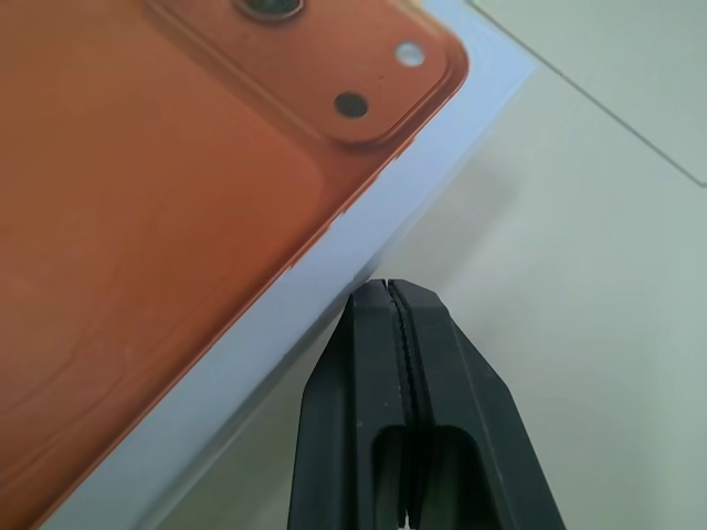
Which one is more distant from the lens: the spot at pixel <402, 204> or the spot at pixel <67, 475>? the spot at pixel <402, 204>
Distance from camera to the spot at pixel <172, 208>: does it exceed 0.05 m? yes
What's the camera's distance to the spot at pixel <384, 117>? 0.093 m
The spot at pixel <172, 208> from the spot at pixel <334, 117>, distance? 0.038 m
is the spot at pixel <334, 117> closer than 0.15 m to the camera yes
